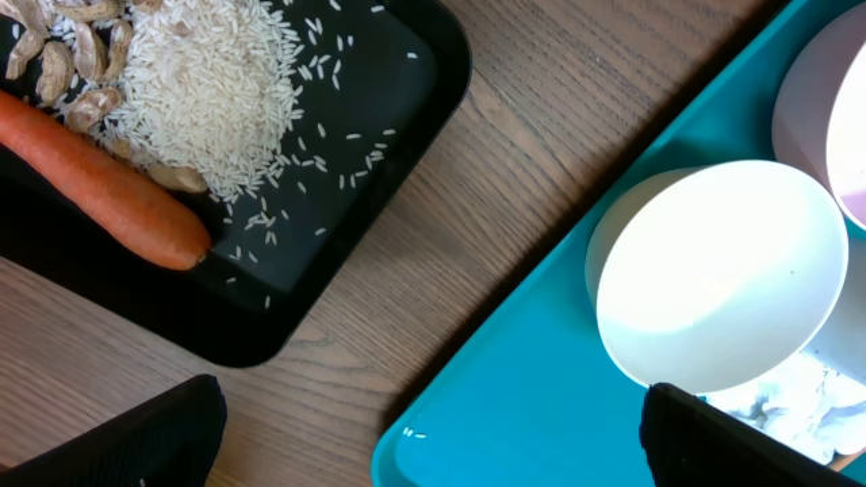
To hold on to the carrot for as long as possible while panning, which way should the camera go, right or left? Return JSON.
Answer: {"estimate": "left"}
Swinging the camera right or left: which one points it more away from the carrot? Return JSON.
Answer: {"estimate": "right"}
